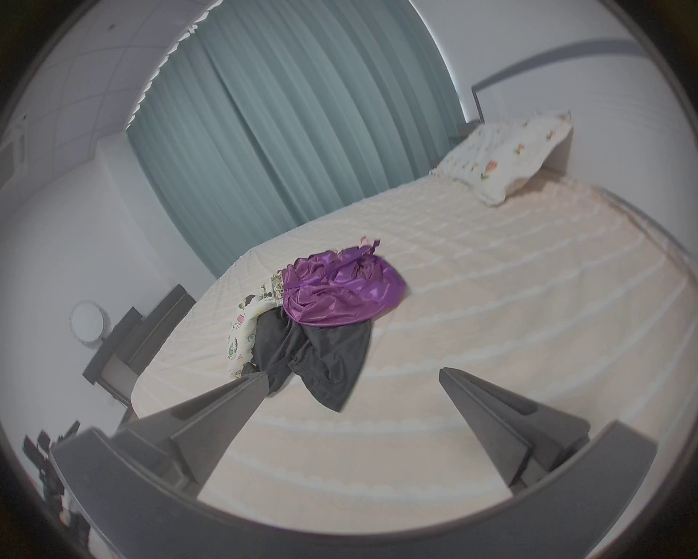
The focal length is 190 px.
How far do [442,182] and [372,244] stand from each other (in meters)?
0.545

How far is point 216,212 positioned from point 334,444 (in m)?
2.352

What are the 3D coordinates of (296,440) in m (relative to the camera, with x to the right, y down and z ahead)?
(-0.074, 0.230, 0.213)

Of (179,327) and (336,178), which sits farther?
(336,178)

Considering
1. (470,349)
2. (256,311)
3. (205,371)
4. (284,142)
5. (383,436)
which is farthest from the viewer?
(284,142)

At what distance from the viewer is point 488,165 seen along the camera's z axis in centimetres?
47.3

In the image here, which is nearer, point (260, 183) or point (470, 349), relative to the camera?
point (470, 349)

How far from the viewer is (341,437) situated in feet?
0.653

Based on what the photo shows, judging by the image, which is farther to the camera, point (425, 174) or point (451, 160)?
point (425, 174)

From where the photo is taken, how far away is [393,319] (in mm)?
319

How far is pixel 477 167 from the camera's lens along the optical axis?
0.536 metres

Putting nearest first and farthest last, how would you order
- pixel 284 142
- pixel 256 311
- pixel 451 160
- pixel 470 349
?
pixel 470 349 < pixel 256 311 < pixel 451 160 < pixel 284 142

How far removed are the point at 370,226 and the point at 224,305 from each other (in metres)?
0.726

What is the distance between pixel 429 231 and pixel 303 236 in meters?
0.747

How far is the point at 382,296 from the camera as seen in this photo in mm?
336

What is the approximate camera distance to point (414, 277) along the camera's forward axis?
378 mm

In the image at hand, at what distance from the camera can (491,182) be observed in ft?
1.505

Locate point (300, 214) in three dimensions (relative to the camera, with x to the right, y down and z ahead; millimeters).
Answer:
(-444, -599, 1653)

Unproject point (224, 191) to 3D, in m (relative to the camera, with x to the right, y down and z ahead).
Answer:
(-1.262, -0.899, 1.604)

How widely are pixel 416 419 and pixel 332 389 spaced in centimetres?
12.9

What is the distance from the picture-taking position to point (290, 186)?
1.503 meters

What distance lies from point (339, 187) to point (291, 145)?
1.756 ft

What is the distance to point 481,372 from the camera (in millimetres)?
186
